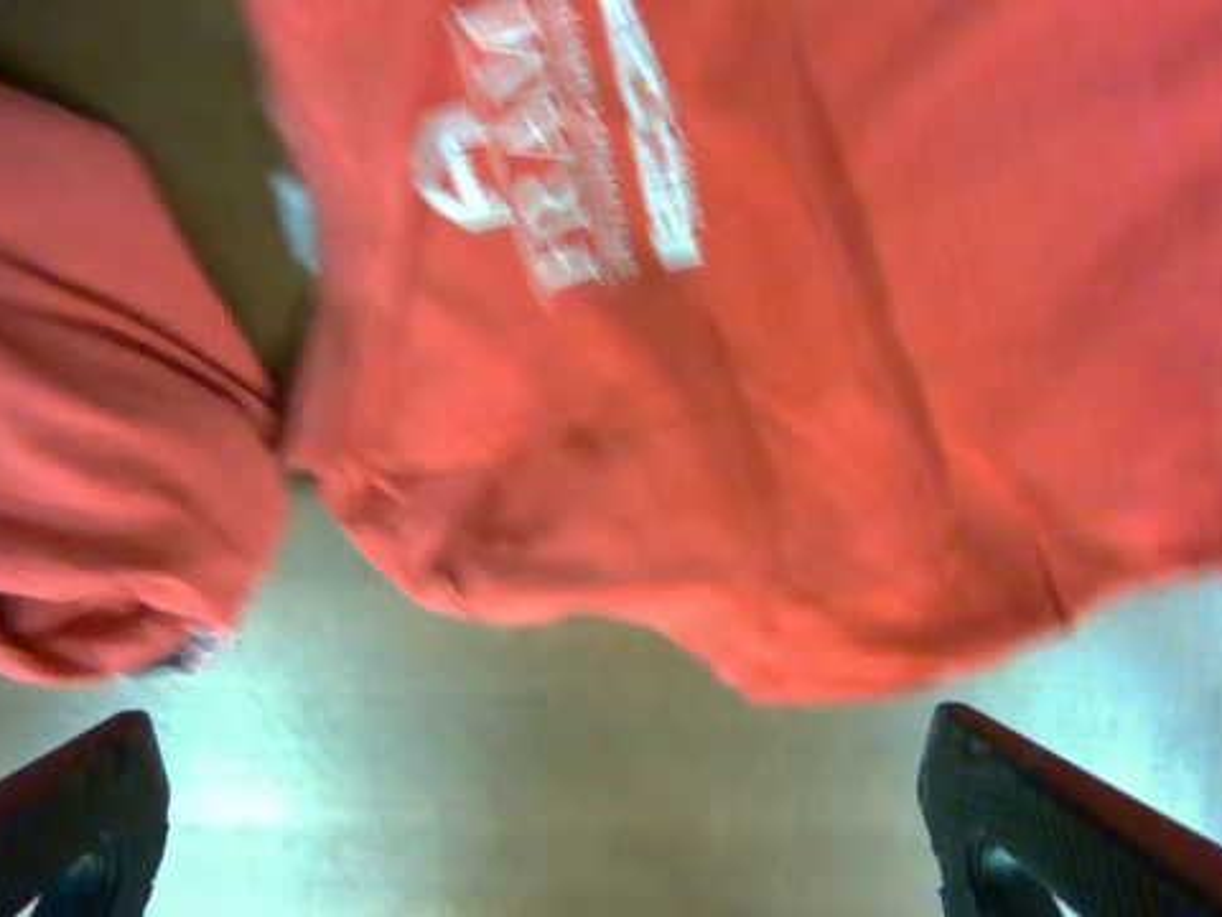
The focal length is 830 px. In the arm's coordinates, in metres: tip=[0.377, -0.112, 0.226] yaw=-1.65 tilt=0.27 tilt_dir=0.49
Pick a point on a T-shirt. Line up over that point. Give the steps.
T-shirt: pixel (833, 352)
Where the gripper would land: (636, 411)
Error right in the image ≈ 0.071 m
Error up in the image ≈ 0.025 m
Image right, in the arm's axes = (cos(yaw), sin(yaw)) = (cos(-1.65), sin(-1.65)) = (-0.079, -0.997)
Image up, in the arm's axes = (-sin(yaw), cos(yaw)) = (0.997, -0.079)
Move = error right * image right + error up * image up = 0.071 * (-0.079, -0.997) + 0.025 * (0.997, -0.079) = (0.019, -0.073) m
Target = tip + move = (0.377, -0.112) + (0.019, -0.073) = (0.396, -0.185) m
Length of the move = sqrt(0.019^2 + (-0.073)^2) = 0.075 m
Lined up already (within 0.02 m)? 0.075 >= 0.02, so no
